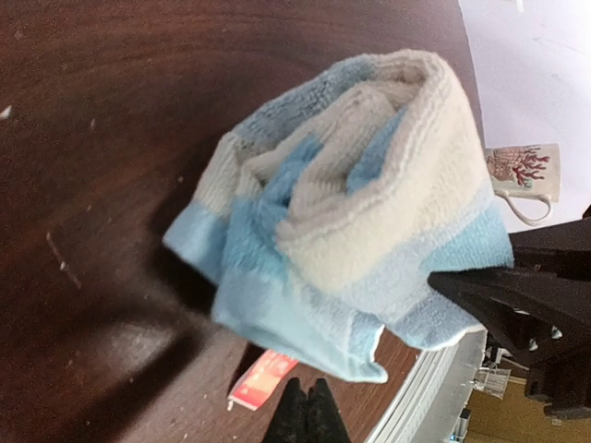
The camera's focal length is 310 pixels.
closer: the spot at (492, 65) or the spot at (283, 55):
The spot at (283, 55)
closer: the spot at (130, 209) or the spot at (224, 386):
The spot at (130, 209)
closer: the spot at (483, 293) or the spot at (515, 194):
The spot at (483, 293)
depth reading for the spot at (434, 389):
35.0 cm
